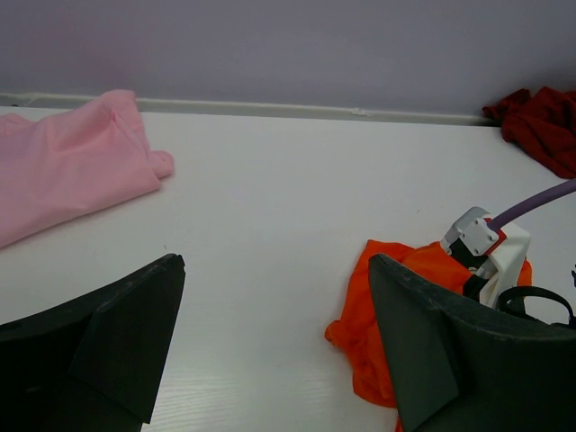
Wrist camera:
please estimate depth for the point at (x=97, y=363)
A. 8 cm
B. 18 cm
A. 8 cm

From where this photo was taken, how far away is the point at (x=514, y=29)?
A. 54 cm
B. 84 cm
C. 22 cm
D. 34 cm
A. 54 cm

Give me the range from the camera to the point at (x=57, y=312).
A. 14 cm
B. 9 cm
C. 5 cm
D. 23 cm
B. 9 cm

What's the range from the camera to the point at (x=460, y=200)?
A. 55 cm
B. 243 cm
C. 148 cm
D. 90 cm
A. 55 cm

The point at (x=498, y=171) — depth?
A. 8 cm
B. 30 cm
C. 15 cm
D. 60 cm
D. 60 cm

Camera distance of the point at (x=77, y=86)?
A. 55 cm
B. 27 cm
A. 55 cm

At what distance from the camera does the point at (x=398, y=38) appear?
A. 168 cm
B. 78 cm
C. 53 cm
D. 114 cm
C. 53 cm

